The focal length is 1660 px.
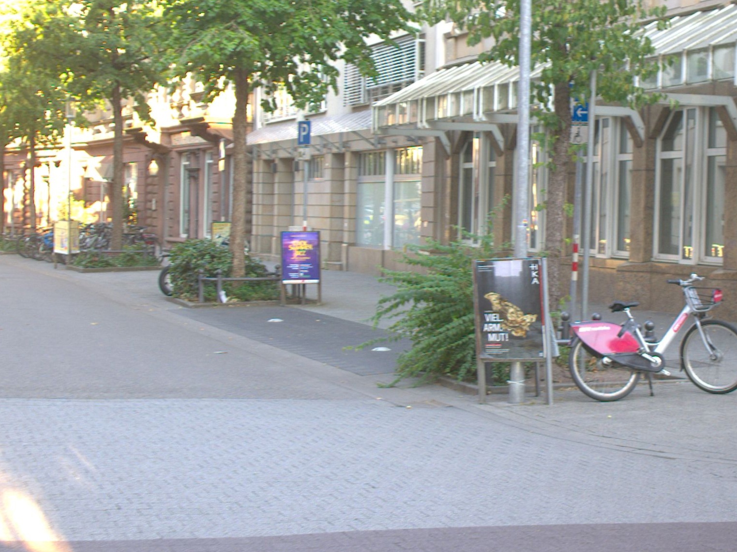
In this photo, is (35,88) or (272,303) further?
(35,88)

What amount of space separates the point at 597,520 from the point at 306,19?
19845 millimetres

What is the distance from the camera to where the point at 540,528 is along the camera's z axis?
8.46 meters

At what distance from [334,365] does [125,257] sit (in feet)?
80.9

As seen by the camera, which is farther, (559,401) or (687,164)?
(687,164)

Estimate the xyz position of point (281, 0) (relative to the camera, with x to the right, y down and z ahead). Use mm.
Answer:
(-1412, -4475, 27083)

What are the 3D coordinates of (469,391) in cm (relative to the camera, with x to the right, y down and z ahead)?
(95, 107, 1552)

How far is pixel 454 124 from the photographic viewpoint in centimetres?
3023

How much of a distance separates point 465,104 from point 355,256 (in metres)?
13.6

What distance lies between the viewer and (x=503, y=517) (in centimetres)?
875

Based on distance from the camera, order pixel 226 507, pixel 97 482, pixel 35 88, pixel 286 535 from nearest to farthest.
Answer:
pixel 286 535, pixel 226 507, pixel 97 482, pixel 35 88

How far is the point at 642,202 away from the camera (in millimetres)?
25937

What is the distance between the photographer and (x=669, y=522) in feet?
28.5

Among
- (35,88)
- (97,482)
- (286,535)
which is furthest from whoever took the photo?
(35,88)

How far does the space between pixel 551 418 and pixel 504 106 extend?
544 inches

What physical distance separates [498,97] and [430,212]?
890cm

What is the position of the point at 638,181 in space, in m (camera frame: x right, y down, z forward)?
(4.32, -1.50, 26.47)

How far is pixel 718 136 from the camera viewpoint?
2366 centimetres

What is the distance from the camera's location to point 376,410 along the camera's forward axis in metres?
13.9

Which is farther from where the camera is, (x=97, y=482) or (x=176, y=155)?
(x=176, y=155)

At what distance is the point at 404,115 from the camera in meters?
32.3

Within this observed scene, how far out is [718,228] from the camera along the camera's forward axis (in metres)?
23.7

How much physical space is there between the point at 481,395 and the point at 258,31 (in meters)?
12.6
